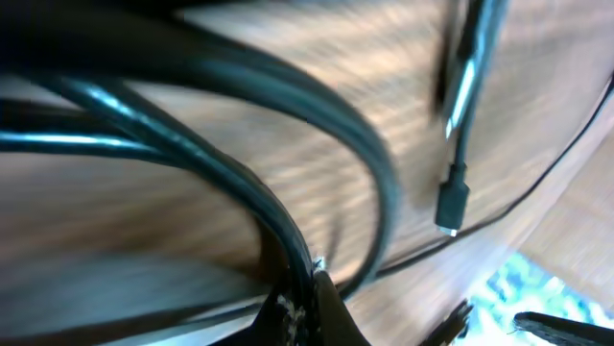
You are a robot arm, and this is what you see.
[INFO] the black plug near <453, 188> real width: 1 cm
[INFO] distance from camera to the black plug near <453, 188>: 14 cm
